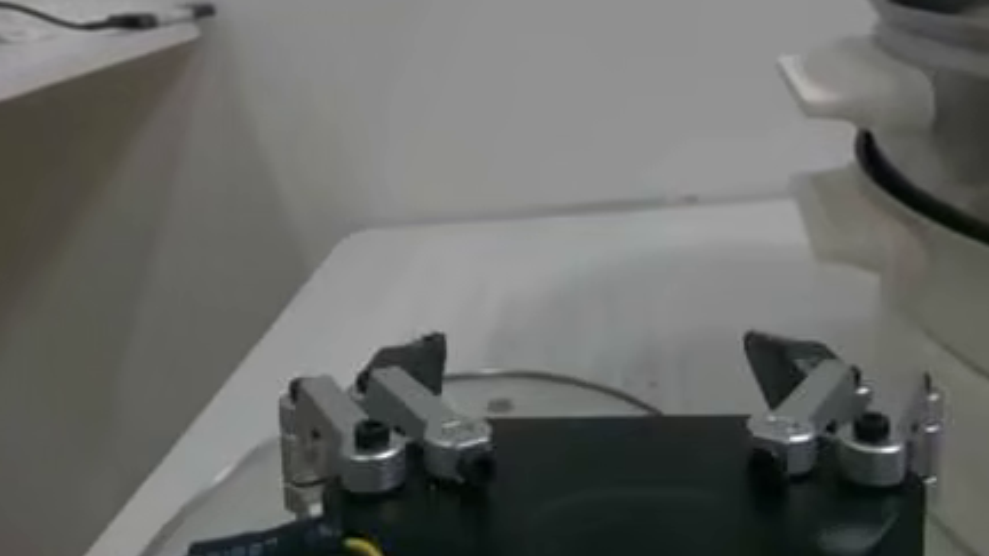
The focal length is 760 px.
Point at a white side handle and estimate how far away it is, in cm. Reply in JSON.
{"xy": [850, 81], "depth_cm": 28.9}
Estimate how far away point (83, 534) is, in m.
0.934
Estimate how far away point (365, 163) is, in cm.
72.9
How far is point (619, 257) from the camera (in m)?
0.612
